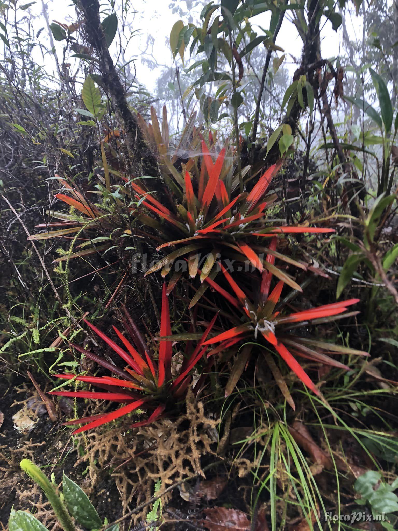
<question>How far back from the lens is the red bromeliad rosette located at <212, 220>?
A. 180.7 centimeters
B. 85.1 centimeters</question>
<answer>B. 85.1 centimeters</answer>
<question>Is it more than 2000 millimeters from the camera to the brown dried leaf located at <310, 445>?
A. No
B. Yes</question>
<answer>A. No</answer>
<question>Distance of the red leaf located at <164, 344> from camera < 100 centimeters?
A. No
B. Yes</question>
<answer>B. Yes</answer>
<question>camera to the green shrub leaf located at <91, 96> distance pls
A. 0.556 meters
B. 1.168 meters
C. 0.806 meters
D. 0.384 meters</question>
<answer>C. 0.806 meters</answer>
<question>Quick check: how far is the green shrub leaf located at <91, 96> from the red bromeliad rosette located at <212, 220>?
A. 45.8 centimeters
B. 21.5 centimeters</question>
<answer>A. 45.8 centimeters</answer>
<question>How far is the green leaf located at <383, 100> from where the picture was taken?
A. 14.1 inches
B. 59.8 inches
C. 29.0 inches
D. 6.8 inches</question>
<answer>C. 29.0 inches</answer>
